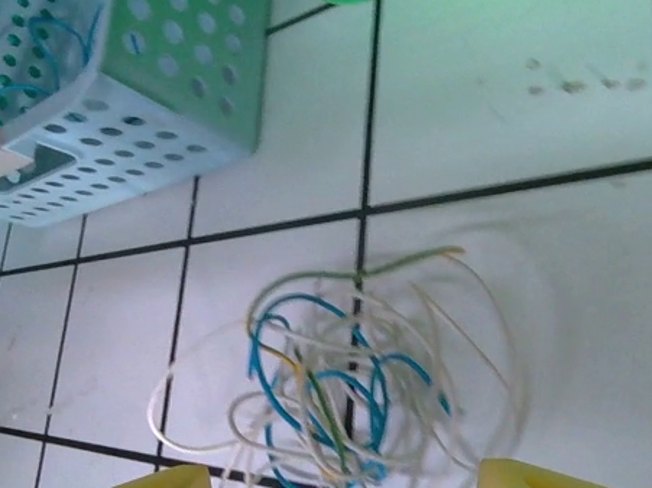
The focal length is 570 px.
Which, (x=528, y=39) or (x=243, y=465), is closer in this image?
(x=528, y=39)

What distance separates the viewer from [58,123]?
0.715 ft

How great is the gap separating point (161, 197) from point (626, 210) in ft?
0.714

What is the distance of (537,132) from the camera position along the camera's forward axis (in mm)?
180

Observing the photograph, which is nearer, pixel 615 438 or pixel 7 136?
pixel 615 438

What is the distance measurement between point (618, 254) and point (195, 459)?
0.578 ft

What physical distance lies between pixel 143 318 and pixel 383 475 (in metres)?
0.153

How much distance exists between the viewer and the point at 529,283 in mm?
168

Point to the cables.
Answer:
(330, 409)

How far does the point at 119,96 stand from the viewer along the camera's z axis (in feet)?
0.667

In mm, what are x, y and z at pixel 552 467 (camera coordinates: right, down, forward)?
(61, 60, 149)

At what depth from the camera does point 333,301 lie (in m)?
0.210

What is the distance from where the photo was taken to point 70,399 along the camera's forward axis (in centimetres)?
29.9

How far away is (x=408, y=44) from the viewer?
222 millimetres

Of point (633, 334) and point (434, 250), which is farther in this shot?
point (434, 250)

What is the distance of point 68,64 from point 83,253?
5.86 inches

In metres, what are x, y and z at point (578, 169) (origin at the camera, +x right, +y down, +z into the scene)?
(0.074, -0.022, 0.169)

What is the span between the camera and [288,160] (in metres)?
0.245
